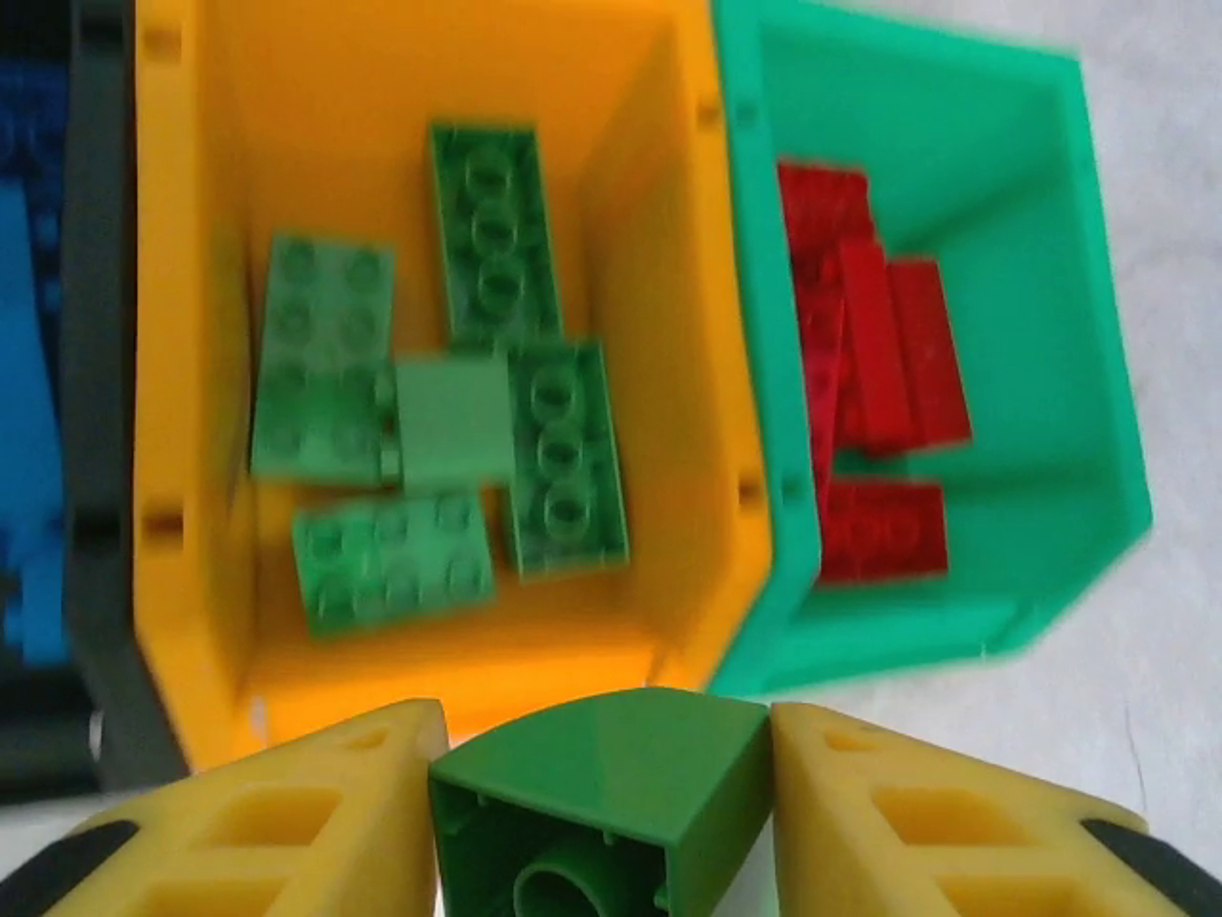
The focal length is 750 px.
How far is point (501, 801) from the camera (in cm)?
8.0
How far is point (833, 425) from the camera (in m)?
0.232
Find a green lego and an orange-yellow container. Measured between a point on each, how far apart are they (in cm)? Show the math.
Green lego: at (379, 562), depth ≈ 18.9 cm
Orange-yellow container: at (287, 109), depth ≈ 19.7 cm
Difference across the image ≈ 12.2 cm
Depth difference = 19.7 - 18.9 = 0.8 cm
Total distance = √(difference across the image² + depth difference²) = √(12.2² + 0.8²) = 12.2 cm
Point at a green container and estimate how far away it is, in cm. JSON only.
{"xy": [965, 128], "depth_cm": 22.6}
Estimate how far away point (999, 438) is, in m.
0.238
